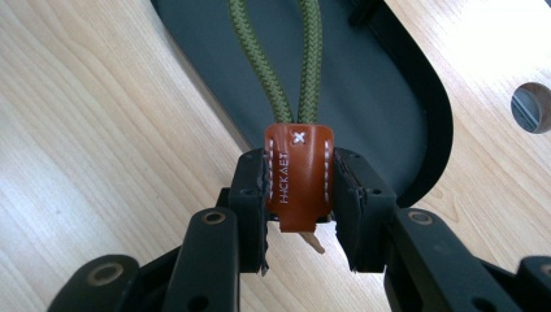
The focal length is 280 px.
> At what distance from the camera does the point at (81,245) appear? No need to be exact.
Its depth is about 21 centimeters.
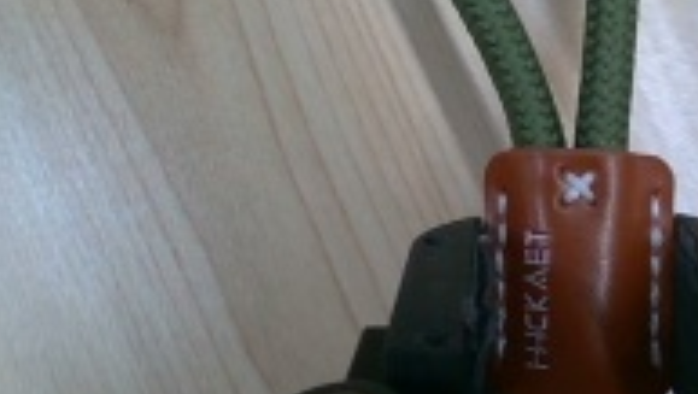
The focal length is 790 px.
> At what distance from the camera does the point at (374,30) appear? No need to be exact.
Its depth is about 14 centimeters.
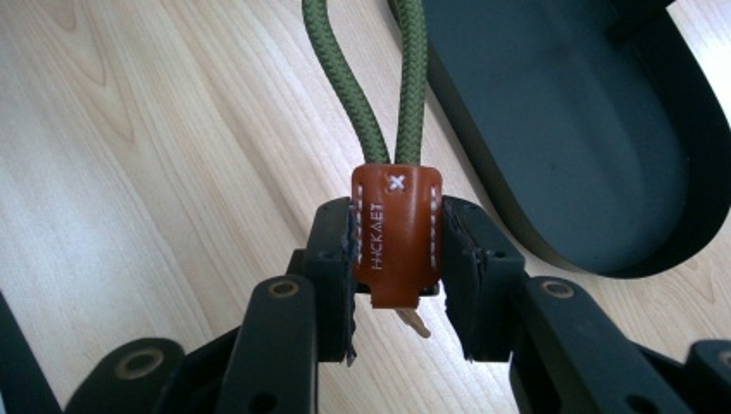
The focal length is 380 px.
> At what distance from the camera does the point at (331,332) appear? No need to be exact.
Its depth is about 7 centimeters.
